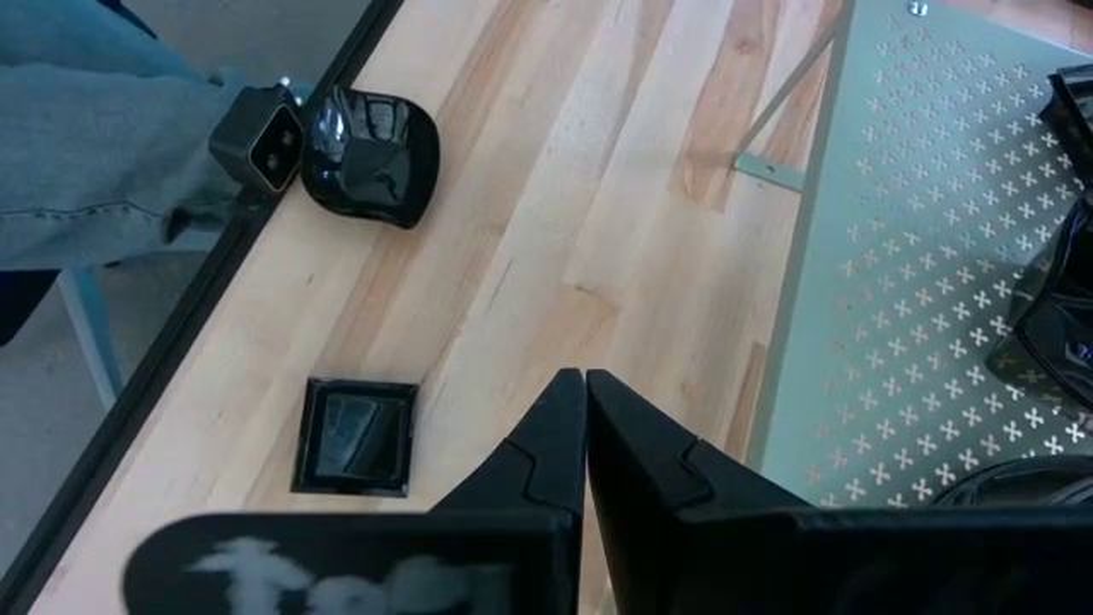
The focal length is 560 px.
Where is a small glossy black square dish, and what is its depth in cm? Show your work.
Position in the image: (354, 445)
Edge pixels: (349, 494), (360, 381)
Size in the image = sqrt((360 - 349)^2 + (494 - 381)^2) = 114 px
Real size ≈ 6.1 cm
Distance = focal length * real size / size in the image = 560 * 6.1 / 114 = 30.0 cm
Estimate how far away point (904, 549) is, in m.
0.04
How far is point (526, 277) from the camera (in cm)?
35.7
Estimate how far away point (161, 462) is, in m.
0.30
